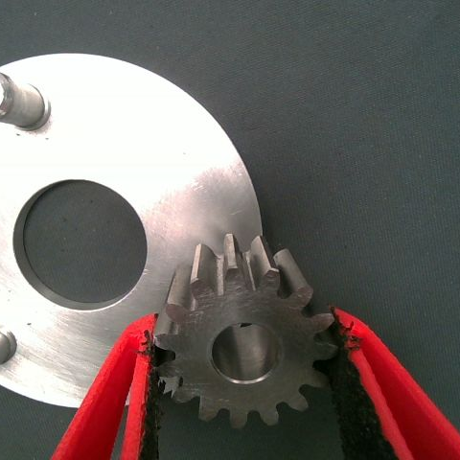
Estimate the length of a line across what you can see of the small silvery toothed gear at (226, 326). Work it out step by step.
Actual size ~ 3.9 cm
Endpoints: (164, 309), (333, 356)
Size in the image = sqrt((333 - 164)**2 + (356 - 309)**2) = 175 px
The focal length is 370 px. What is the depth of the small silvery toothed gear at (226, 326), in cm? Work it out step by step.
Depth = focal length * actual size / size in the image = 370 * 3.9 / 175 = 8.2 cm
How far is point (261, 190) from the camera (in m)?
0.139
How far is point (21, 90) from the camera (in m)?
0.112
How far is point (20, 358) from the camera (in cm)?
14.5
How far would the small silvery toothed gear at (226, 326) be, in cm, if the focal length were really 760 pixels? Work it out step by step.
Depth = focal length * actual size / size in the image = 760 * 3.9 / 175 = 16.9 cm
